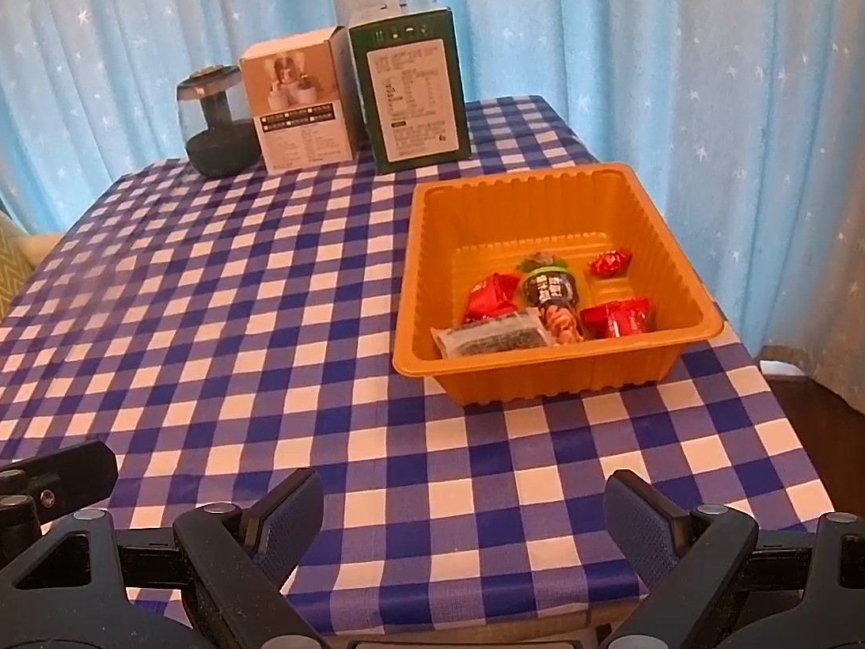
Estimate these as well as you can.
Measured from the camera, the red-wrapped candy at x=625, y=316 is 43.1 cm away.
For the orange tray at x=472, y=227, the width is 21.8 cm.
Between the orange tray at x=472, y=227 and the red candy at x=489, y=299, the lens is nearest to the red candy.
